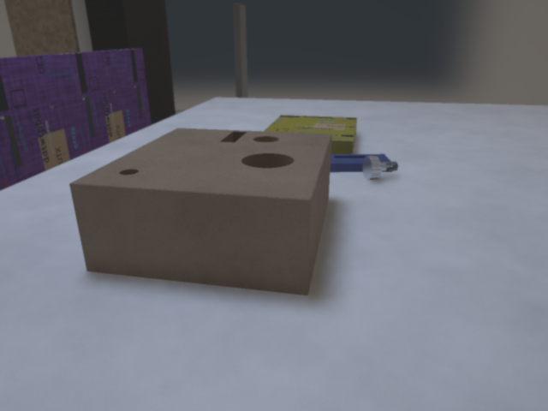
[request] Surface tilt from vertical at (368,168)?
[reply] 1 degree
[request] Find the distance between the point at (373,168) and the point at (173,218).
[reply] 23.7 centimetres
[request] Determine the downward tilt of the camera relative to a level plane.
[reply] 22 degrees
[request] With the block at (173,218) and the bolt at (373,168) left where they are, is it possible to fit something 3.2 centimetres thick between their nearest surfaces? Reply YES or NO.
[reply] YES
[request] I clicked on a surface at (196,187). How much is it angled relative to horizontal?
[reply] 1 degree
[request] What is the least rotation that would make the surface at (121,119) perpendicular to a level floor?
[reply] 0 degrees
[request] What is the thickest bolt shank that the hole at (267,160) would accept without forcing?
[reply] 3.6 centimetres
